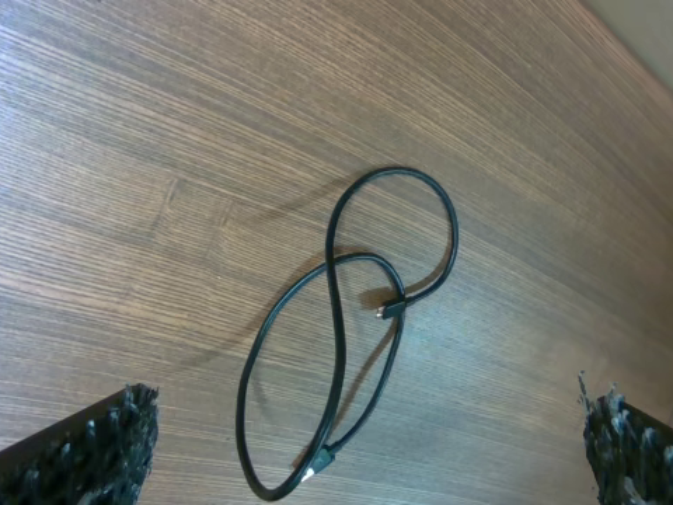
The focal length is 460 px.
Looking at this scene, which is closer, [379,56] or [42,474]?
[42,474]

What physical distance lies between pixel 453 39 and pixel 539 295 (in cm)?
24.7

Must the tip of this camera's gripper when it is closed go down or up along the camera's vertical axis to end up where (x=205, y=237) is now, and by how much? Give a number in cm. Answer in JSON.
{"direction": "up", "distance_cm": 4.4}

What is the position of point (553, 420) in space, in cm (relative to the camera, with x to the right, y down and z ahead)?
(23.3, 18.0, 46.7)

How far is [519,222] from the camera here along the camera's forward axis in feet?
1.32

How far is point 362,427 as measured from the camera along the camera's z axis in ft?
1.25

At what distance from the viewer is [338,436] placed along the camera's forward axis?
1.228ft

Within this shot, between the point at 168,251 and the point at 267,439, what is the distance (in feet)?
0.53

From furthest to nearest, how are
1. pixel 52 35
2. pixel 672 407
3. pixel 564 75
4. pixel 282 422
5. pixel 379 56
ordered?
pixel 672 407
pixel 564 75
pixel 282 422
pixel 379 56
pixel 52 35

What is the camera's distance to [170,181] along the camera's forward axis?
29.8cm

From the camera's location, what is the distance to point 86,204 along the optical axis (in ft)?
0.93

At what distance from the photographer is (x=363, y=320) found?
0.36m

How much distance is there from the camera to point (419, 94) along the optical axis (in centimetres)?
34.7

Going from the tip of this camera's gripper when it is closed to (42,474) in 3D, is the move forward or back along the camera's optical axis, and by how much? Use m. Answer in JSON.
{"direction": "back", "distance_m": 0.027}

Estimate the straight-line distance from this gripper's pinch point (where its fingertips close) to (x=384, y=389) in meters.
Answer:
0.30

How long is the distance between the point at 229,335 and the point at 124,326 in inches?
2.61

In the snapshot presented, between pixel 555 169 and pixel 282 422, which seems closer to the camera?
pixel 282 422

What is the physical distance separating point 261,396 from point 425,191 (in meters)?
0.20

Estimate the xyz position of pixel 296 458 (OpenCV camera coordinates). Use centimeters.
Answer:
(-3.1, 16.3, 36.4)

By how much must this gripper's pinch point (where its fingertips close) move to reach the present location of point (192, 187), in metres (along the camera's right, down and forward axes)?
(-0.100, -0.076, 0.208)

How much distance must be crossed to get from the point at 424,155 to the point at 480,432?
0.27m

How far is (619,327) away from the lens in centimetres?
48.1

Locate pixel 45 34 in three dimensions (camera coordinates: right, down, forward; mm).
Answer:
(-159, -120, 263)

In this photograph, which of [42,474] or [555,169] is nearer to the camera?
[42,474]

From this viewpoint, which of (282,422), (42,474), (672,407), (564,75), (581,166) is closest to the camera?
(42,474)

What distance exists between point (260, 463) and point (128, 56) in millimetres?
293

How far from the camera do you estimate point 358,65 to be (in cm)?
32.7
